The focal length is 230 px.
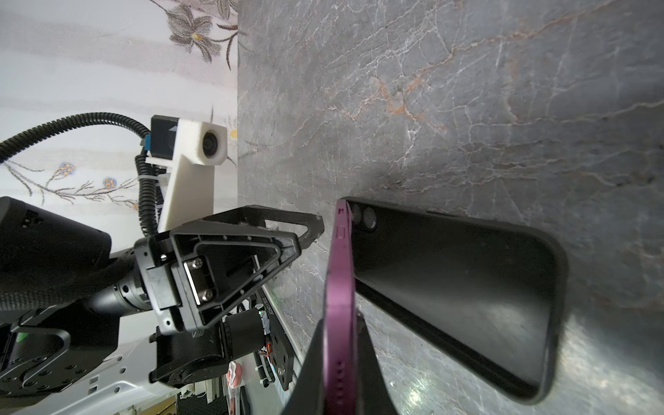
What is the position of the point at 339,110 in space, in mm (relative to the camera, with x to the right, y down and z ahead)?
(-1, -77, 217)

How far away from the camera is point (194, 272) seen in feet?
0.502

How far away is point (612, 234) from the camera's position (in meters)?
0.084

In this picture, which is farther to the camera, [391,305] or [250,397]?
[250,397]

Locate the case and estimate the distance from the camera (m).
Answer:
[467,287], 0.128 m

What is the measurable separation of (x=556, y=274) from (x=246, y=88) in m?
0.524

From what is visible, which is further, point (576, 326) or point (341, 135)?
point (341, 135)

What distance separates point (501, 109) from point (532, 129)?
0.016 m

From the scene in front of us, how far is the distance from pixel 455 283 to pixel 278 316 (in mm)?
327

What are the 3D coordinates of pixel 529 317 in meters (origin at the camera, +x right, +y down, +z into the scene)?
(0.085, 0.050, 0.106)

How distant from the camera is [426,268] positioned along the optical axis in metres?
0.147

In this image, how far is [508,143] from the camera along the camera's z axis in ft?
0.358

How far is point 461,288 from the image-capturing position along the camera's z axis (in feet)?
0.427

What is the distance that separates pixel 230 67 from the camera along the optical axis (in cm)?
55.7

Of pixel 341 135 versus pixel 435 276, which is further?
pixel 341 135

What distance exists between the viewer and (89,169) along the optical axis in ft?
1.540

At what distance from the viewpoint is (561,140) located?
0.094 metres

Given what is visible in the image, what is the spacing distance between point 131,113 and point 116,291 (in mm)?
448
